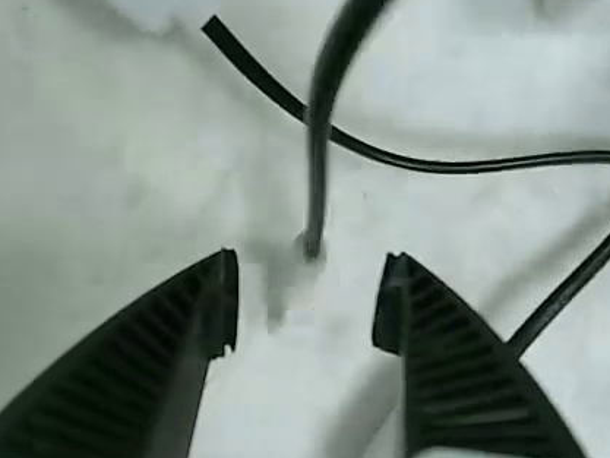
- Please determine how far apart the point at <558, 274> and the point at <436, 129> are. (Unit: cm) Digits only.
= 5.3
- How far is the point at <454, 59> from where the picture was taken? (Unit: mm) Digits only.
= 178
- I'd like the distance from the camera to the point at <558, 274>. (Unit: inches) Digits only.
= 7.4
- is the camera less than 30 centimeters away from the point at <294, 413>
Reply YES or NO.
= YES
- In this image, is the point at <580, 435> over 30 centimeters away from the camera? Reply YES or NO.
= NO
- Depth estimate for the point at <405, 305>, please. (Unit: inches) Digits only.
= 4.5
